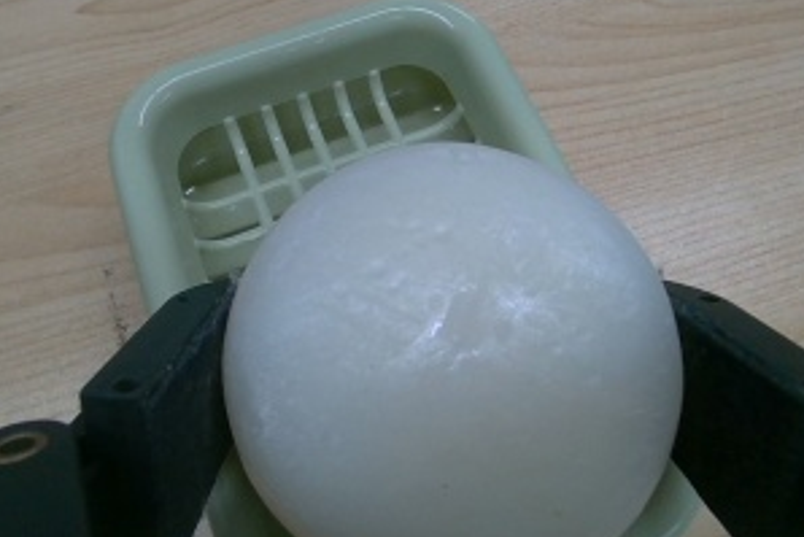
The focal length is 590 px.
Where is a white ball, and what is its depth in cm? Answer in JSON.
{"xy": [451, 352], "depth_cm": 6.8}
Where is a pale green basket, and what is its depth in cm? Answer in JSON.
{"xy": [384, 76], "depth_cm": 13.6}
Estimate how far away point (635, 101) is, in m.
0.16
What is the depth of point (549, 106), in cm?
15.7
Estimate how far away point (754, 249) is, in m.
0.14
